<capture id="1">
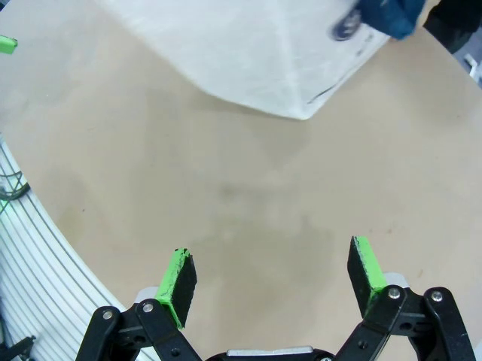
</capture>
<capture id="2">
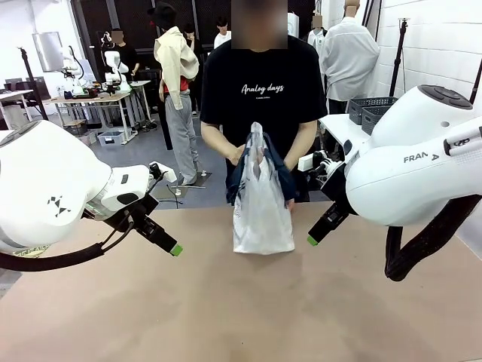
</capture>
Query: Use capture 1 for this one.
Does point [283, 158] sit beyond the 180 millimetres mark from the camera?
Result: yes
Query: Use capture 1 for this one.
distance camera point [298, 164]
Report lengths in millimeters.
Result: 317
